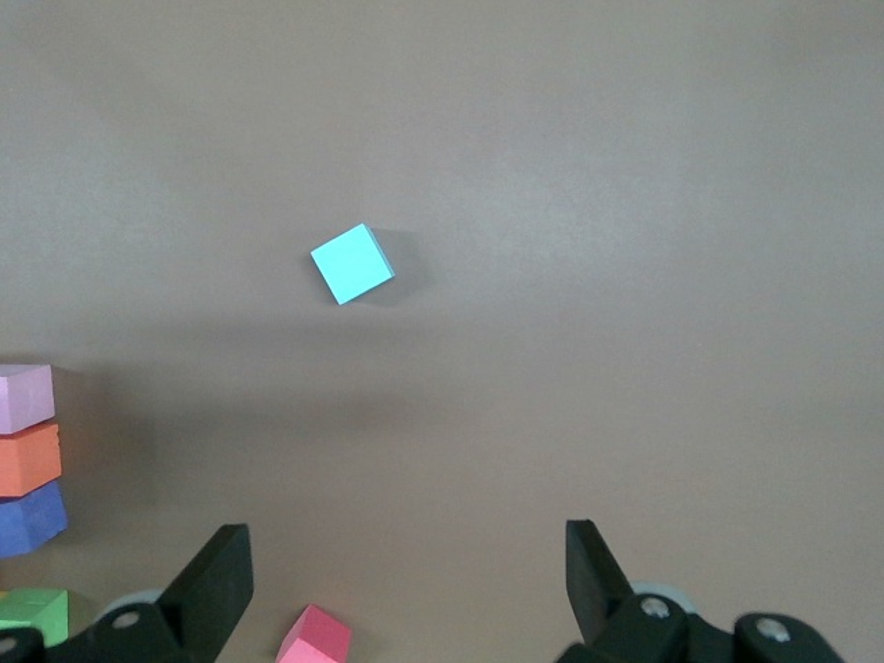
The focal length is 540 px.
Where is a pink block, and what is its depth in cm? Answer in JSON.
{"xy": [318, 638], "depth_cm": 59.1}
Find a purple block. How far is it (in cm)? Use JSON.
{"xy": [25, 386], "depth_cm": 55.7}
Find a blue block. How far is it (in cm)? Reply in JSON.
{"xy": [351, 261], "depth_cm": 51.7}
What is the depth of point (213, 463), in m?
0.61
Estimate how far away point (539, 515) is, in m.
0.62
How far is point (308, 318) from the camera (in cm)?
58.6
